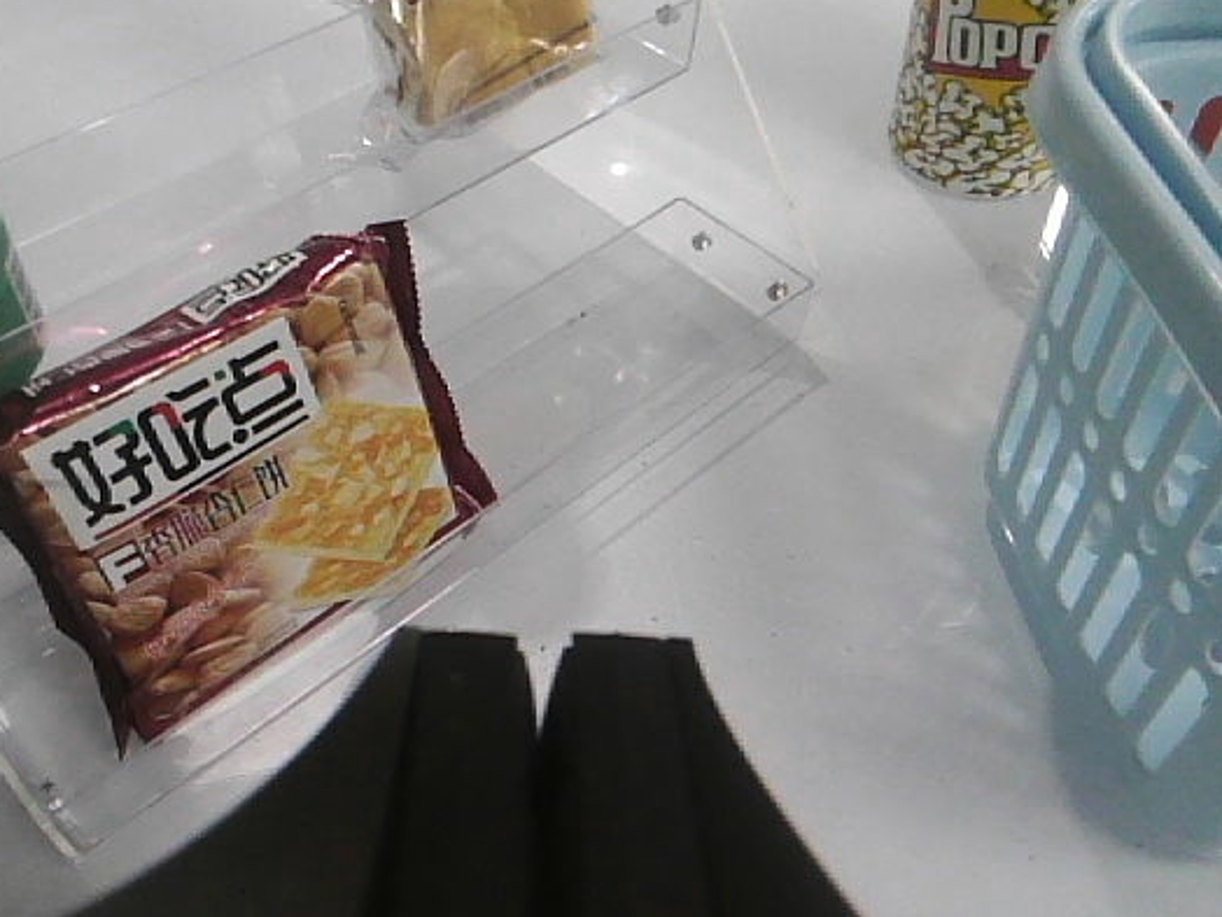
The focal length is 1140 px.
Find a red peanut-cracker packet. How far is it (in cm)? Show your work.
Position in the image: (241, 472)
Endpoints: (42, 587), (426, 352)
Size in pixels = sqrt((426 - 42)**2 + (587 - 352)**2) = 450 px
Actual size ~ 13.4 cm
Distance from the camera = focal length * actual size / size in pixels = 1140 * 13.4 / 450 = 33.9 cm
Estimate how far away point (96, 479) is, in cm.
30.9
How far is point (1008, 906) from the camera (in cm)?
34.6
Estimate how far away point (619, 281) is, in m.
0.523
